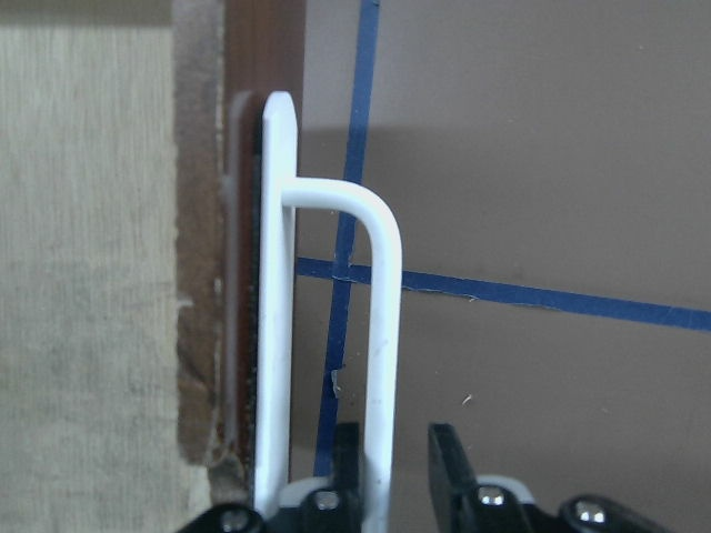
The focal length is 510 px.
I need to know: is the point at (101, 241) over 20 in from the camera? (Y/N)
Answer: N
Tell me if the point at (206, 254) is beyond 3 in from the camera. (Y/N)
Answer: Y
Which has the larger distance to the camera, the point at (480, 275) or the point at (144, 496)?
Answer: the point at (480, 275)
